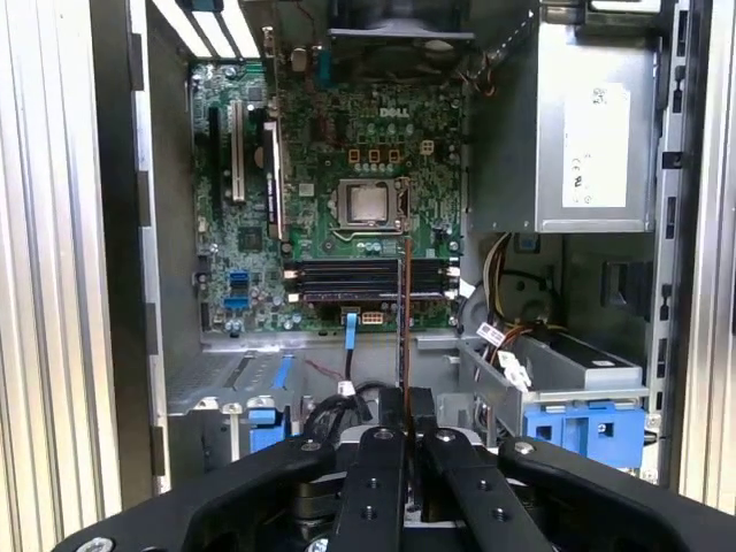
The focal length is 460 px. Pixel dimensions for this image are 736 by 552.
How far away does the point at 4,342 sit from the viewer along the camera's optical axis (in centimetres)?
43.0

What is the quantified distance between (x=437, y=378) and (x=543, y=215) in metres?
0.226

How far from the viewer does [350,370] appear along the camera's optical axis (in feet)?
1.492

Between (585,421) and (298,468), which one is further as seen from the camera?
(585,421)

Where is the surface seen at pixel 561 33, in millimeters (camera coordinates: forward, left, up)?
(279, -120, 153)

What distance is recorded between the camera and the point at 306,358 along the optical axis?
17.74 inches

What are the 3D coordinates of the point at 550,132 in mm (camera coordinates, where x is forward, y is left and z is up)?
(286, -115, 94)

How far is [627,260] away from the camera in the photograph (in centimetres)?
33.6

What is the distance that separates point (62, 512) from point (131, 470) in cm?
26.0

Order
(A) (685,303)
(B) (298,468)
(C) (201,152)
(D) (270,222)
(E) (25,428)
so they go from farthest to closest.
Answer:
(E) (25,428), (C) (201,152), (D) (270,222), (A) (685,303), (B) (298,468)

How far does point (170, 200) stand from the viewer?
0.339 m

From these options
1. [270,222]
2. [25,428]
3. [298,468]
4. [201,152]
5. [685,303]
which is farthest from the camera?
[25,428]

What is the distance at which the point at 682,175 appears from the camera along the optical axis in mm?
284

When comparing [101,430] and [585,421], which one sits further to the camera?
[101,430]

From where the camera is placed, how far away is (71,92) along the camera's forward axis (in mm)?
405

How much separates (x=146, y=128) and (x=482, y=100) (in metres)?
0.271

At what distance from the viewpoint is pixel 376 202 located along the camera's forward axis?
41.9 centimetres

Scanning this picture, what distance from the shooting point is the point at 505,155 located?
34.0 centimetres

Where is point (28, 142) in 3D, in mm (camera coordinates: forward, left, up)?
(408, 309, 126)

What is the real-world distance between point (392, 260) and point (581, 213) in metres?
0.176

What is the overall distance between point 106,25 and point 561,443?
370 mm

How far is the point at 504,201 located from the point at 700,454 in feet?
0.711

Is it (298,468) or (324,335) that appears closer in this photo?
(298,468)
